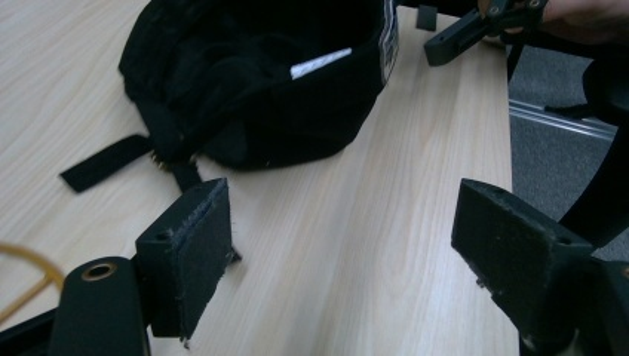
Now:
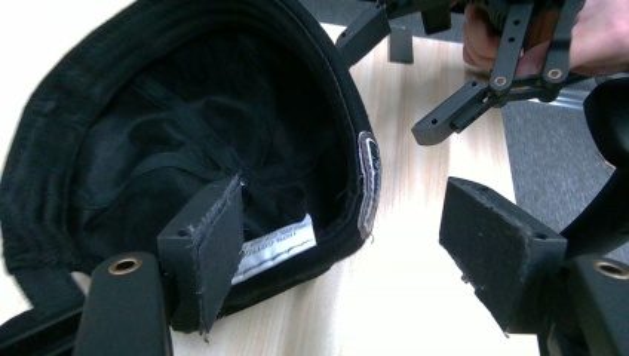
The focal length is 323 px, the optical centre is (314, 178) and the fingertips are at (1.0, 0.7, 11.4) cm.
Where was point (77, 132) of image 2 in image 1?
[170, 42]
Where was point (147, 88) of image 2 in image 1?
[224, 19]
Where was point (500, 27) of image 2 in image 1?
out of view
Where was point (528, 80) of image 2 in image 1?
[517, 12]
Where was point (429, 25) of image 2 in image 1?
out of view
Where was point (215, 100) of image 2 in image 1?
[273, 35]
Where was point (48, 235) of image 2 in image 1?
[148, 92]
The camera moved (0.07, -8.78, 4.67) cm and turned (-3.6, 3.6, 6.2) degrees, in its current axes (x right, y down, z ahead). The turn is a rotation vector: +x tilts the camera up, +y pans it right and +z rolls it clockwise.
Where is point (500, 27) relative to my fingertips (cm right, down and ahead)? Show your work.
In image 1: out of view, so can't triangulate
Estimated depth ≈ 18.3 cm
Right of the camera ≈ 10.7 cm
Down from the camera ≈ -8.6 cm
From the fingertips = (right, down, depth) - fingertips = (10.7, -8.6, 18.3) - (1.0, 0.7, 11.4) = (9.7, -9.3, 6.9) cm
Between the fingers? no
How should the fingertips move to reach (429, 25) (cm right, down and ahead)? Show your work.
In image 1: out of view, so can't triangulate
Estimated depth ≈ 21.6 cm
Right of the camera = (x - centre x) × depth / focal length = (429 - 314) × 21.6 / 323 = 7.7 cm
Down from the camera = (y - centre y) × depth / focal length = (25 - 178) × 21.6 / 323 = -10.2 cm
From the fingertips = (right, down, depth) - fingertips = (7.7, -10.2, 21.6) - (1.0, 0.7, 11.4) = (6.7, -10.9, 10.2) cm
Between the fingers? no
